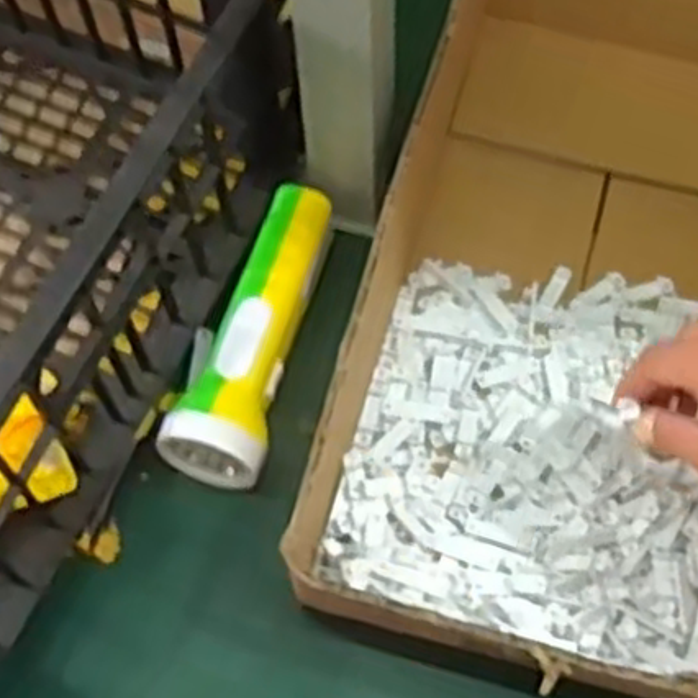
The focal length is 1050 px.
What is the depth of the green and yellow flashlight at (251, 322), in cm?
56.6
